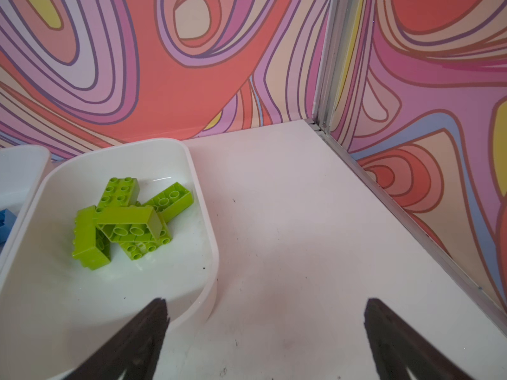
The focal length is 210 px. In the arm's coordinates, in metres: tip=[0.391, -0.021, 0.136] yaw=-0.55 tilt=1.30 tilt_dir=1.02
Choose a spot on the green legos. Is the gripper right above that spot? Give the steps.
Green legos: at (125, 218)
Where the gripper would land: (262, 371)
Offset right in the image: about -0.131 m
Offset up in the image: about 0.098 m
Image right, in the arm's axes = (cos(yaw), sin(yaw)) = (cos(-0.55), sin(-0.55)) = (0.853, -0.523)
Image up, in the arm's axes = (-sin(yaw), cos(yaw)) = (0.523, 0.853)
Move = offset right * image right + offset up * image up = -0.131 * (0.853, -0.523) + 0.098 * (0.523, 0.853) = (-0.060, 0.152) m
Target = tip + move = (0.391, -0.021) + (-0.060, 0.152) = (0.331, 0.131) m
Distance to move = sqrt((-0.060)^2 + 0.152^2) = 0.163 m
Lined up (within 0.02 m)? 0.163 >= 0.02, so no
